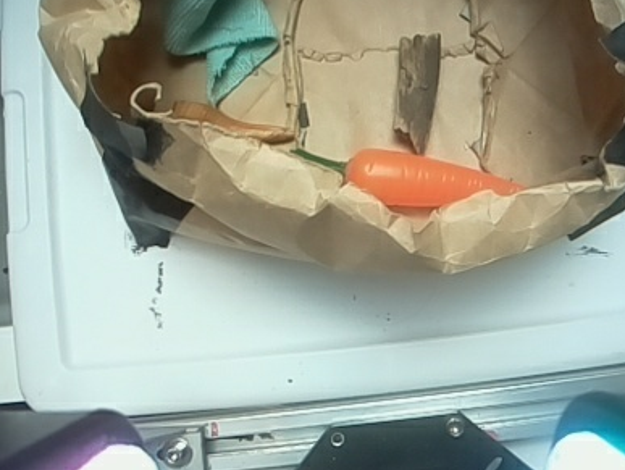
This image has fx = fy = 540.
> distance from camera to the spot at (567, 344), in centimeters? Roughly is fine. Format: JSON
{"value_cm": 27}
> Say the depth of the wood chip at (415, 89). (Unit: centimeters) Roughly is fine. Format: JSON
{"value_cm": 29}
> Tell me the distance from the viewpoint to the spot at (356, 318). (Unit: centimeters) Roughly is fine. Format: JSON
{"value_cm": 28}
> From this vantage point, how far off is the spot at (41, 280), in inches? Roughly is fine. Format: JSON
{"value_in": 12}
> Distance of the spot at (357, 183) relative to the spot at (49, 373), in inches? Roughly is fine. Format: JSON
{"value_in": 8}
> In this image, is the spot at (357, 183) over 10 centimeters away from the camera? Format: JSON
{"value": true}
